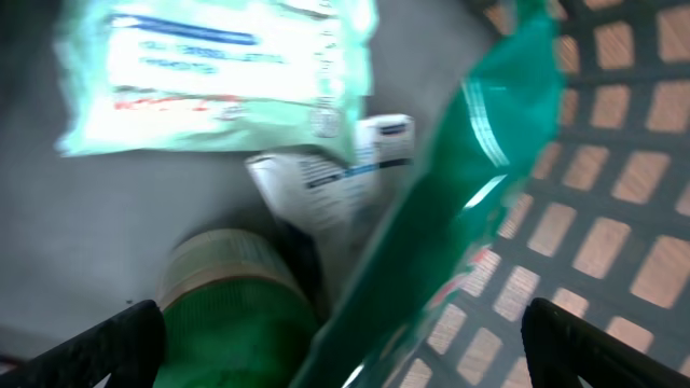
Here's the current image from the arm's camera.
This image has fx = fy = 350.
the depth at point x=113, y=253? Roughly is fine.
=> 16 centimeters.
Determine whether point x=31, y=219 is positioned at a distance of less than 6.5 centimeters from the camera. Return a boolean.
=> False
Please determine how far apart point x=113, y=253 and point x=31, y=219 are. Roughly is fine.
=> 3 centimeters.
